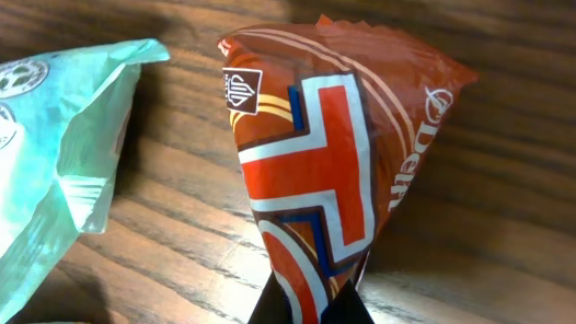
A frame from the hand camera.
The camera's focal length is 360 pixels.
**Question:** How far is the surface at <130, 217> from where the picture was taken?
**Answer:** 11.8 centimeters

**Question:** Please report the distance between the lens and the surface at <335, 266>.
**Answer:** 6.6 centimeters

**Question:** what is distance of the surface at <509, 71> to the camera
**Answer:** 8.0 centimeters

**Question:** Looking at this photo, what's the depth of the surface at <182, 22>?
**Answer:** 10.2 centimeters

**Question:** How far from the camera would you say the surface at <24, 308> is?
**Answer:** 13.9 centimeters

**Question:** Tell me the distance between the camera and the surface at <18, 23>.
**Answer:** 11.9 centimeters

